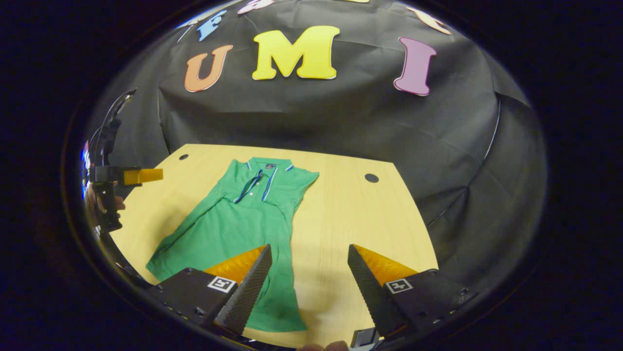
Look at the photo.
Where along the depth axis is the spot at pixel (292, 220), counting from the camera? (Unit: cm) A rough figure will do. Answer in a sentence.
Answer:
From where the picture was taken, the spot at pixel (292, 220) is about 36 cm away.
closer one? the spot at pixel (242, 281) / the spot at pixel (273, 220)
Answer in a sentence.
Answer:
Of the spot at pixel (242, 281) and the spot at pixel (273, 220), nearest the camera position is the spot at pixel (242, 281).
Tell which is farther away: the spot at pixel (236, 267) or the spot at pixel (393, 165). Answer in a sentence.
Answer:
Comparing the spot at pixel (236, 267) with the spot at pixel (393, 165), the object at greater depth is the spot at pixel (393, 165).
